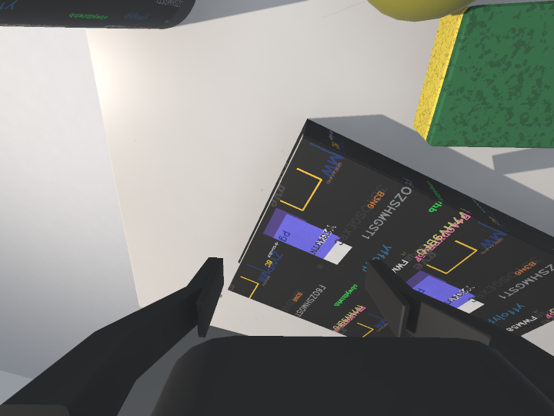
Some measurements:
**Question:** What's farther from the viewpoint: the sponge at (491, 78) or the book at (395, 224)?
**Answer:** book

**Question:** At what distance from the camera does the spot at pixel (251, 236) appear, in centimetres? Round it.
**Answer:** 24

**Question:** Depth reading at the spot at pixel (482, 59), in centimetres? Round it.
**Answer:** 11

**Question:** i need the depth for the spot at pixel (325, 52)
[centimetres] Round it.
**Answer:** 15

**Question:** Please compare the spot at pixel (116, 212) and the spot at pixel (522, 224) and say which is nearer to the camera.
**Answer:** spot at pixel (522, 224)

